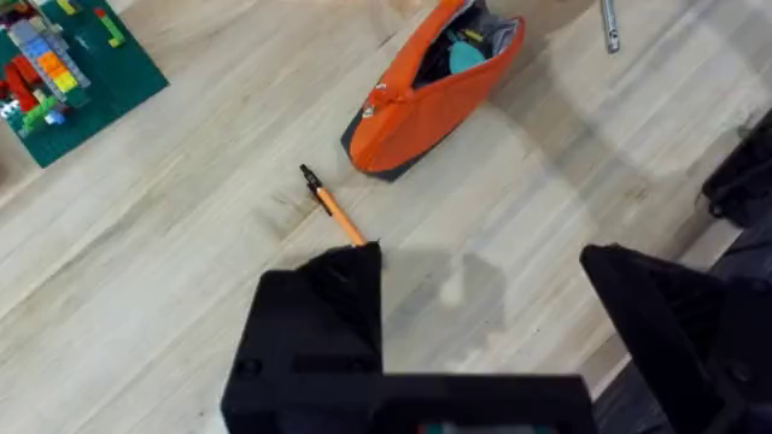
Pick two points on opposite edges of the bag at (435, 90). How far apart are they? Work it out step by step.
True size ≈ 9.6 cm
Edges: (395, 57), (467, 116)
Apparent size = √((467 - 395)² + (116 - 57)²) = 93 px
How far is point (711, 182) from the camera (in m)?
0.51
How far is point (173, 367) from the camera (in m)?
0.45
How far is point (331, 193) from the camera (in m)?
0.48
